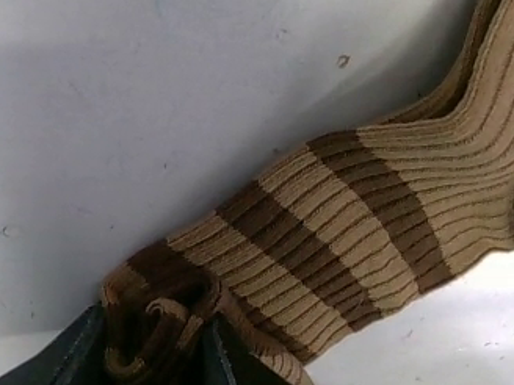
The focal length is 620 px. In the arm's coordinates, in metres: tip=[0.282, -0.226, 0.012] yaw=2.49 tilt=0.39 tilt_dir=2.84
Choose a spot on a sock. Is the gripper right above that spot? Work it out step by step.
Sock: at (511, 158)
Spot straight below the gripper: (155, 320)
Offset right in the picture ≈ 0.089 m
Offset up in the picture ≈ 0.030 m
Picture right, in the arm's axes = (cos(yaw), sin(yaw)) = (cos(2.49), sin(2.49)) = (-0.795, 0.606)
Picture up, in the arm's axes = (-sin(yaw), cos(yaw)) = (-0.606, -0.795)
Move = offset right × picture right + offset up × picture up = 0.089 × (-0.795, 0.606) + 0.030 × (-0.606, -0.795) = (-0.089, 0.030) m
Target = tip + move = (0.282, -0.226) + (-0.089, 0.030) = (0.193, -0.196) m
Length of the move = √((-0.089)² + 0.030²) = 0.094 m
Lined up (within 0.02 m)? 0.094 ≥ 0.02, so no
